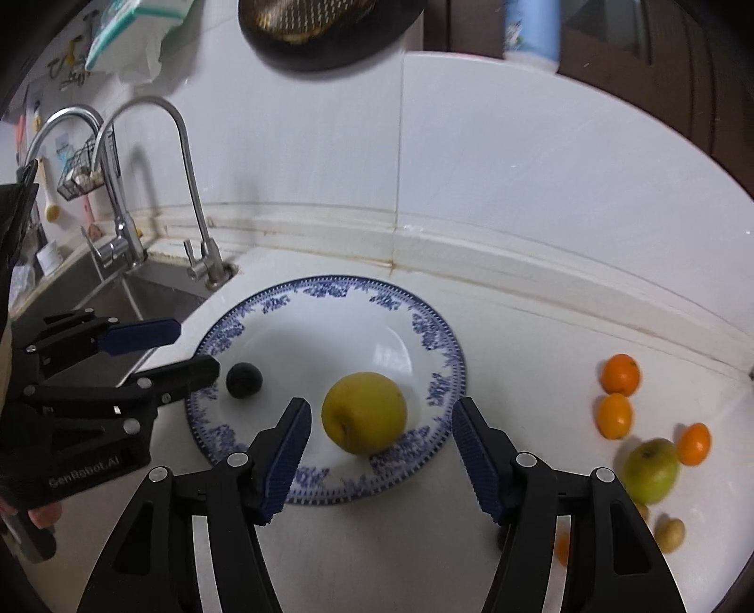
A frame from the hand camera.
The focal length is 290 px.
Prompt: If someone pokes the left side of the dark fruit at (244, 379) from the camera's perspective, does it slide farther or closer with respect to the big yellow fruit at (363, 412)?
Response: Closer

Prompt: If sunlight bounced off a mirror at the dark fruit at (244, 379) and landed on the big yellow fruit at (363, 412), which way in the frame would the reflected light travel, right or left?
Response: Right

